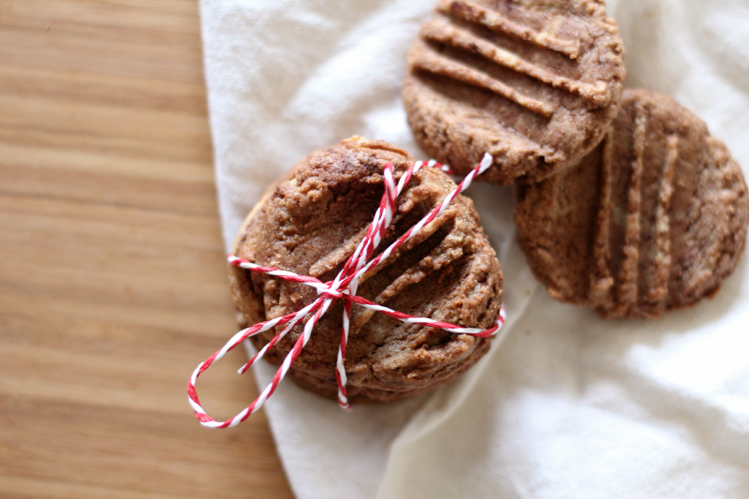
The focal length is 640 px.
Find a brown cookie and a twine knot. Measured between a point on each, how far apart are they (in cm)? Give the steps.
Brown cookie: pixel (397, 283), depth ~ 14.4 cm
Twine knot: pixel (339, 291), depth ~ 13.9 cm
Gap across the image ~ 1.3 cm
Depth gap = 14.4 - 13.9 = 0.5 cm
Distance = sqrt(gap across the image**2 + depth gap**2) = sqrt(1.3**2 + 0.5**2) = 1.4 cm
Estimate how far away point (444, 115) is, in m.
0.163
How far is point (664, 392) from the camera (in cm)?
17.6
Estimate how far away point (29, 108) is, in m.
0.188
